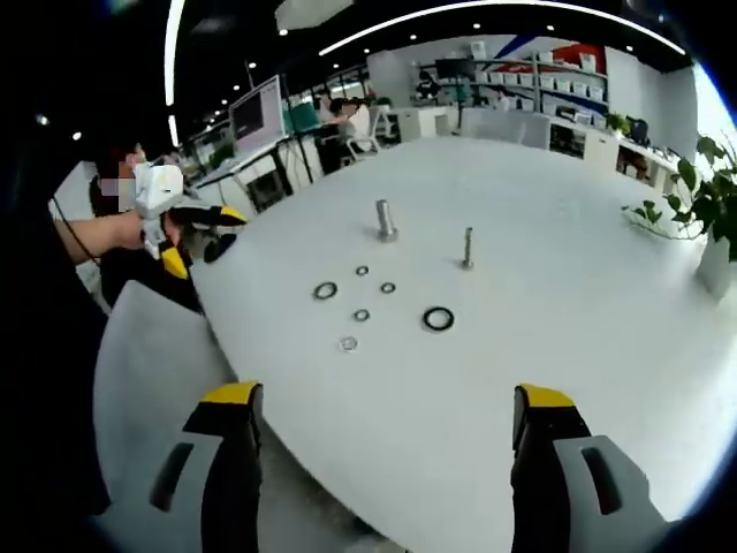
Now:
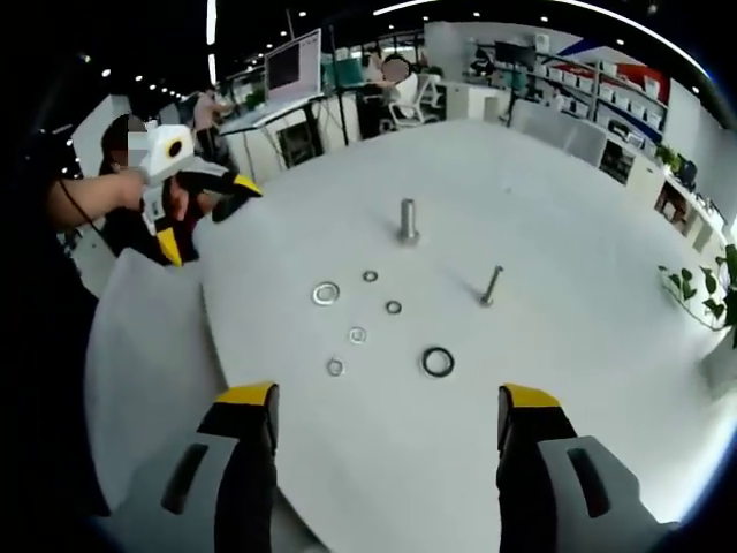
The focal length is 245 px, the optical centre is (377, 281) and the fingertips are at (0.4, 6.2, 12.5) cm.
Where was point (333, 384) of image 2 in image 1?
[346, 359]
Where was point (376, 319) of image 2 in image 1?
[375, 300]
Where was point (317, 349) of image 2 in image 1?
[326, 334]
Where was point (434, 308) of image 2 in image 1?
[424, 280]
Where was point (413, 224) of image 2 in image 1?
[391, 222]
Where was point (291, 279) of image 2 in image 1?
[290, 286]
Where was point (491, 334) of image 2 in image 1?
[479, 290]
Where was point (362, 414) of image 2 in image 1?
[378, 379]
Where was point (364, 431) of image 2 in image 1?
[383, 394]
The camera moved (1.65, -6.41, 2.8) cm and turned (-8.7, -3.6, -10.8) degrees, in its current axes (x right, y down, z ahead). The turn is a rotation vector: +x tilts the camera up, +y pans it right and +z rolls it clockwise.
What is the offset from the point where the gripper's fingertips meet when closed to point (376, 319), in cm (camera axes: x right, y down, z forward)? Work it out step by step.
In image 1: (375, 300)
Lens distortion: small
Without the rotation = (375, 300) rotated by (8.7, 3.6, 10.8) degrees = (390, 264)
Parallax in y = 264 - 319 = -55 px
Pixels from centre = 264 - 281 = -17 px
Depth = (focal length × move down - pixels from centre × move ahead) / parallax = (245 × (-6.41) - (-17) × 2.8) / (-55) = (-1570.45 - (-47.6)) / (-55) = -1522.85 / (-55) = 27.7 cm
Right of the camera = (x - centre x) × depth / focal length = (376 - 377) × 27.7 / 245 = -0.1 cm
Down from the camera = (y - centre y) × depth / focal length = (319 - 281) × 27.7 / 245 = 4.3 cm
From the fingertips = (right, down, depth) - fingertips = (-0.1, 4.3, 27.7) - (0.4, 6.2, 12.5) = (-0.5, -1.9, 15.2) cm
Is that point where the fingertips would close? no
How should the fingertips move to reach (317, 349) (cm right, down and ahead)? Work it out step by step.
In image 1: (326, 334)
Lens distortion: small
Without the rotation = (326, 334) rotated by (8.7, 3.6, 10.8) degrees = (337, 287)
Parallax in y = 287 - 349 = -62 px
Pixels from centre = 287 - 281 = 6 px
Depth = (focal length × move down - pixels from centre × move ahead) / parallax = (245 × (-6.41) - 6 × 2.8) / (-62) = (-1570.45 - 16.8) / (-62) = -1587.25 / (-62) = 25.6 cm
Right of the camera ≈ -6.6 cm
Down from the camera ≈ 7.5 cm
From the fingertips = (right, down, depth) - fingertips = (-6.6, 7.5, 25.6) - (0.4, 6.2, 12.5) = (-7.0, 1.3, 13.1) cm
Is that point where the fingertips would close? no
